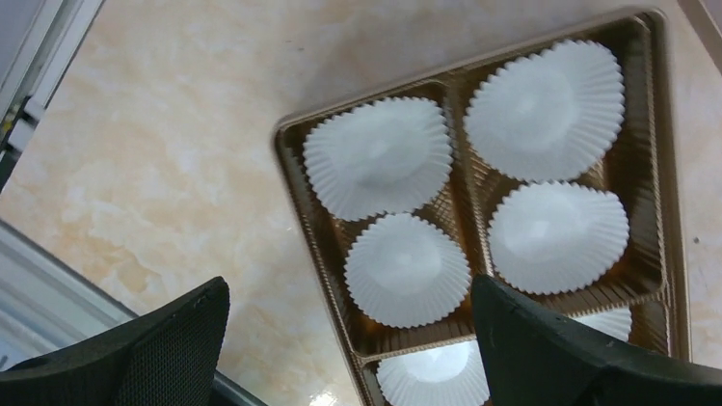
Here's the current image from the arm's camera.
* **the brown box @ column 642, row 284 L-R distance from jaws:** Right 17.6 cm
* **distance camera to the brown box @ column 642, row 284:** 24.8 cm
* **the paper cup @ column 407, row 264 side relative to gripper (left/right):** Right
* **the paper cup @ column 407, row 264 along-axis offset from the fingertips:** 7.8 cm
